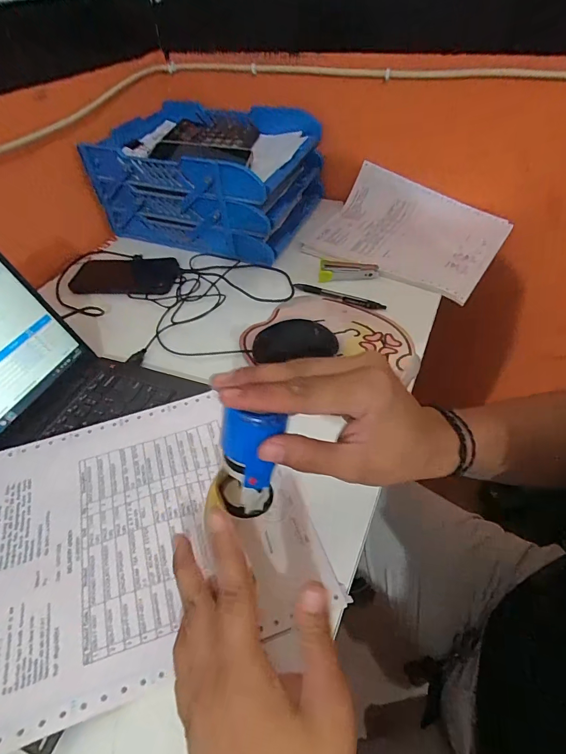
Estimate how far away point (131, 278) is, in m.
0.64
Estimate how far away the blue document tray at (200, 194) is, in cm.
72.1
